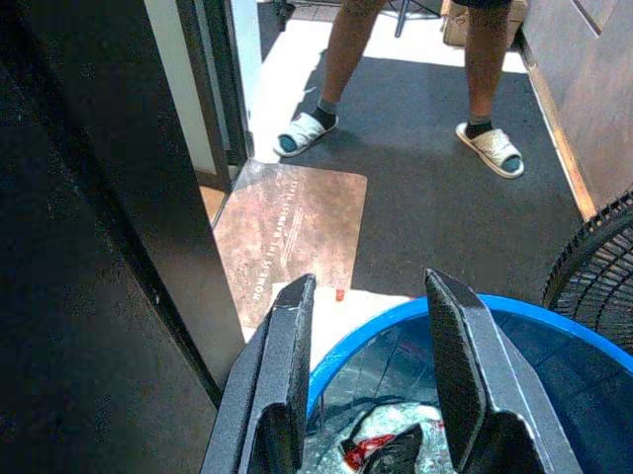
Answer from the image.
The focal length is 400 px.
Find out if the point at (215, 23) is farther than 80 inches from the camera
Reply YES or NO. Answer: NO
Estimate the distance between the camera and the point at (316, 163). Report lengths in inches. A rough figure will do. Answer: 48
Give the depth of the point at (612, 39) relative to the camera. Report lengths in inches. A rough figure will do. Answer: 43
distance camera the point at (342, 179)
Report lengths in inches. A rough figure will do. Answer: 46
